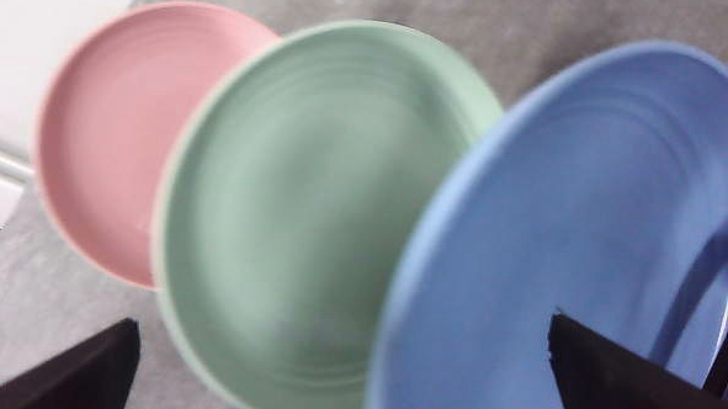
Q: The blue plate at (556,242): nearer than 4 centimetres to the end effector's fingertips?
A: nope
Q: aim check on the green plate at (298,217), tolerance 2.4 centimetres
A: nope
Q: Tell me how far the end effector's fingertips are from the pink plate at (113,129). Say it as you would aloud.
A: thirty-two centimetres
